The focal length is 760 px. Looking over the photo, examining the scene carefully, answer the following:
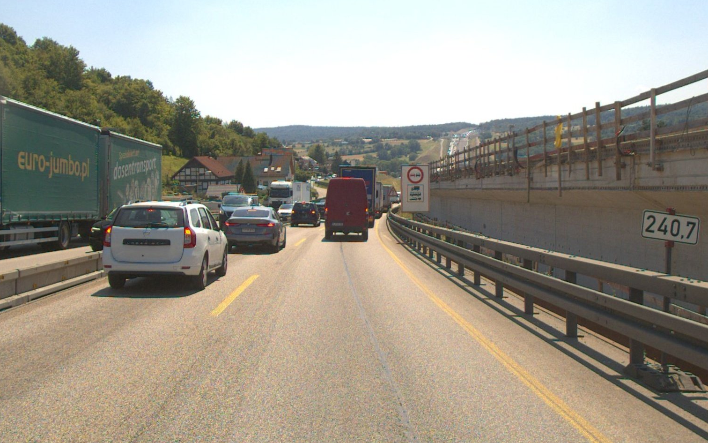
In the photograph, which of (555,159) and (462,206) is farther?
(462,206)

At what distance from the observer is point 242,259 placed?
68.9 ft

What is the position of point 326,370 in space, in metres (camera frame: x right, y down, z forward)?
(-0.26, 1.35, 7.23)

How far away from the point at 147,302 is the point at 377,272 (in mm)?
6694

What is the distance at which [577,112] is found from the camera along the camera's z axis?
23053 mm

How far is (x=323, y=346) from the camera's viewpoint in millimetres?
8402

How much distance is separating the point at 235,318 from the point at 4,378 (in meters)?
3.84

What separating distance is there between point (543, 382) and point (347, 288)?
300 inches

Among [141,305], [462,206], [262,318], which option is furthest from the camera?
[462,206]

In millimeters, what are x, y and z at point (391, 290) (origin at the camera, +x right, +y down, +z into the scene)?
(700, 1216, 14066)

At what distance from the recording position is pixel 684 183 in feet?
54.3

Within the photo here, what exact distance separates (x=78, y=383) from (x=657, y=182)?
15.0m

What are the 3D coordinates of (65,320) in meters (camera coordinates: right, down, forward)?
(-3.77, 1.23, 9.87)

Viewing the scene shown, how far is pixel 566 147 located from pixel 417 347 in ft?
57.1

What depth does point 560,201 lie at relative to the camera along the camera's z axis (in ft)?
93.0

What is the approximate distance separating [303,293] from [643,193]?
10354 mm

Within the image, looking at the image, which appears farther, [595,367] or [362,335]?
[362,335]

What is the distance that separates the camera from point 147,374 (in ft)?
22.2

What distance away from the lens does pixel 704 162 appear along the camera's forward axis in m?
15.6

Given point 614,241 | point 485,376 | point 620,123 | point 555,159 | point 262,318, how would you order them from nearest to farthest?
point 485,376, point 262,318, point 620,123, point 614,241, point 555,159

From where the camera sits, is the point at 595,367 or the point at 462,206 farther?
the point at 462,206

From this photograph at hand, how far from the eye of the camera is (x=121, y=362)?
730 centimetres

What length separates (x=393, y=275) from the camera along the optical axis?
1664 cm
